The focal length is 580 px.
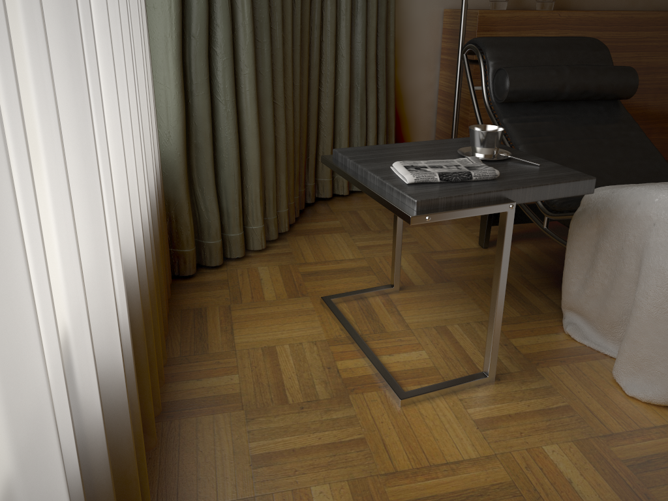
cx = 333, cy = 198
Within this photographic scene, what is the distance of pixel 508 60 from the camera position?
2.25 metres

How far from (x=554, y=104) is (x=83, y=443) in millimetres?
2064

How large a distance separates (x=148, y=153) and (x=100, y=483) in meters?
0.90

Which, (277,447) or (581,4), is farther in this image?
(581,4)

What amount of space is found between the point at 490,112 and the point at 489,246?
1.76 ft

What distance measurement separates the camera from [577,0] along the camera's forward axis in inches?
132

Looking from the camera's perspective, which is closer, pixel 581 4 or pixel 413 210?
pixel 413 210

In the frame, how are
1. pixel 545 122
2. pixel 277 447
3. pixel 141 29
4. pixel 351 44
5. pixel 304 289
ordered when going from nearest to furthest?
pixel 277 447, pixel 141 29, pixel 304 289, pixel 545 122, pixel 351 44

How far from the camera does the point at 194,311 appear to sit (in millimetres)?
1815

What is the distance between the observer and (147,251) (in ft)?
4.21

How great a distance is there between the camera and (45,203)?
567 millimetres

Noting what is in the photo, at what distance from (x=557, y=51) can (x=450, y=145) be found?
89cm

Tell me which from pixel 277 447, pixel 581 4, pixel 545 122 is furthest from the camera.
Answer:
pixel 581 4

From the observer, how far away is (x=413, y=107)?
333 centimetres

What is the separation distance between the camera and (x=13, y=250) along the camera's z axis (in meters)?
0.39

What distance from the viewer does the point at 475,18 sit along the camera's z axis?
2809 millimetres

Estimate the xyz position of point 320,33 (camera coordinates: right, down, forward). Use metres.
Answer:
(-0.06, -0.73, 2.56)

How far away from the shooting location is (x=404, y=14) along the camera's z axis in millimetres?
3146

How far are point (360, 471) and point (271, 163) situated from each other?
1.27 meters

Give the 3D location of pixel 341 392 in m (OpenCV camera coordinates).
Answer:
(0.02, 0.49, 1.45)

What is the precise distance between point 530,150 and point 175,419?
1455 millimetres

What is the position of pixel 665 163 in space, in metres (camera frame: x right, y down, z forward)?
(1.20, -0.13, 2.10)
